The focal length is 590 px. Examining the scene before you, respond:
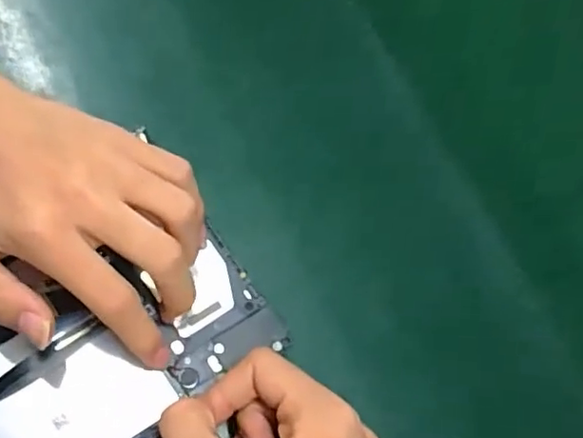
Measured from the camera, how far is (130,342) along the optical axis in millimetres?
263

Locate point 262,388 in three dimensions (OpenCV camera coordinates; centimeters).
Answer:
(-1.3, 7.7, 26.2)

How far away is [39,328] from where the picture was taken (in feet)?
0.775

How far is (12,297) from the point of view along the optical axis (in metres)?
0.239

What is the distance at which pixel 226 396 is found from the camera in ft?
0.885

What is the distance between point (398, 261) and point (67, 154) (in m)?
0.499

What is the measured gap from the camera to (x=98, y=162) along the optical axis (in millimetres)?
262

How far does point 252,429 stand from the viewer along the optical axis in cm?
27.2

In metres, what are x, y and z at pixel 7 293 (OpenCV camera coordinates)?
(-0.125, 0.032, 0.240)

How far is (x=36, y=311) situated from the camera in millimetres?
238

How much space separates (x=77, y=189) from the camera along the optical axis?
0.247m

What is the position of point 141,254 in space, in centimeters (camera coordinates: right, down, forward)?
(-6.6, 1.6, 25.3)

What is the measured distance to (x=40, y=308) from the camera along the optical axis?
0.239 m
